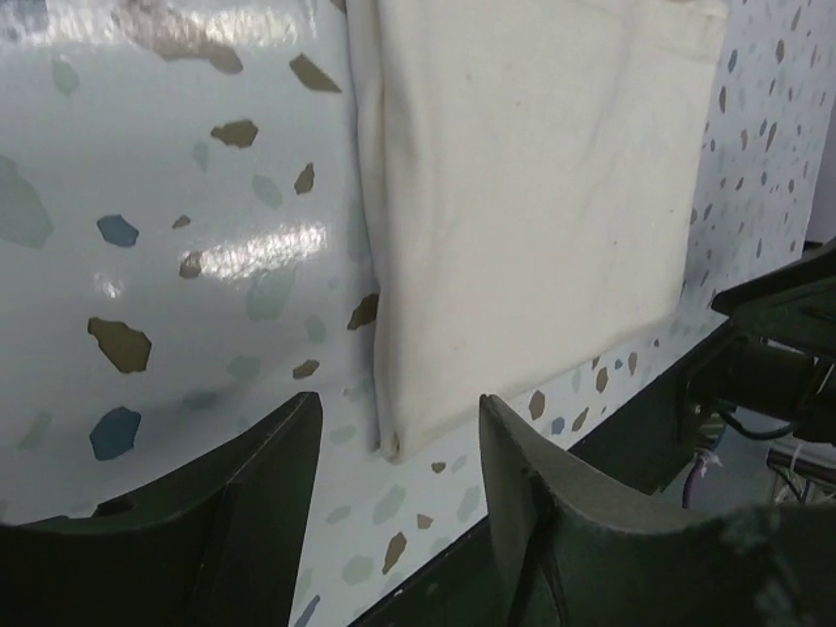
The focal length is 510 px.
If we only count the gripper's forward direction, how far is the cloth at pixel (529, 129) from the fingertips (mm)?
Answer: 117 mm
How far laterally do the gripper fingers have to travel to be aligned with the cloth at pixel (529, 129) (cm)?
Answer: Right by 5.2 cm
